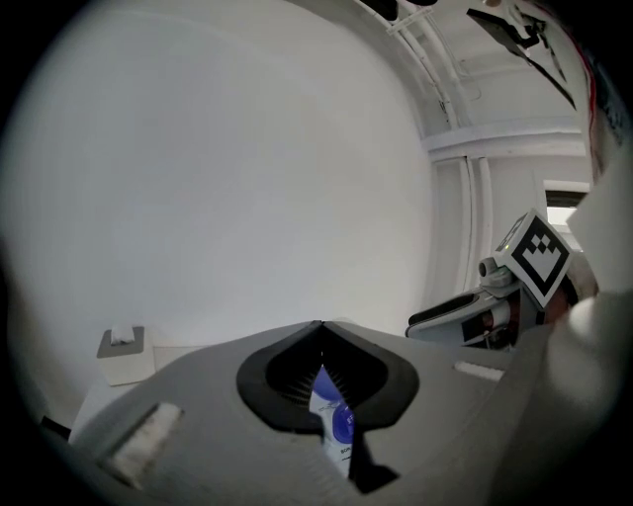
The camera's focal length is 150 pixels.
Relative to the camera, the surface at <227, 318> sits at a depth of 341 millimetres.
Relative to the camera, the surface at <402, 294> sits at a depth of 879 millimetres.
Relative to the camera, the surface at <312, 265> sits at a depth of 474 millimetres.
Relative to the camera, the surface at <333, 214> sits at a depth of 505 millimetres.
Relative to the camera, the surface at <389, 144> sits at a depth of 683 millimetres.
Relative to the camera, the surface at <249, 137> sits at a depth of 326 millimetres.
